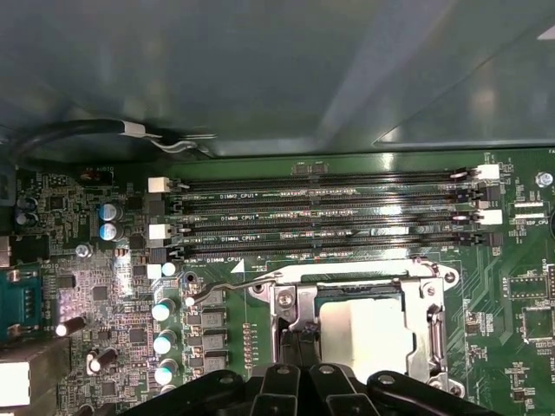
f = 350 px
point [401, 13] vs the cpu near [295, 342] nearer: point [401, 13]
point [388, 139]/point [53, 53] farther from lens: point [388, 139]
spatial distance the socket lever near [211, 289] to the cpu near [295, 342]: 4.6 centimetres
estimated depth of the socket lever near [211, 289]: 16.4 centimetres
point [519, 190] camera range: 17.4 centimetres
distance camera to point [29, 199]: 16.4 centimetres
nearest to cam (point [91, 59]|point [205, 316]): point [91, 59]
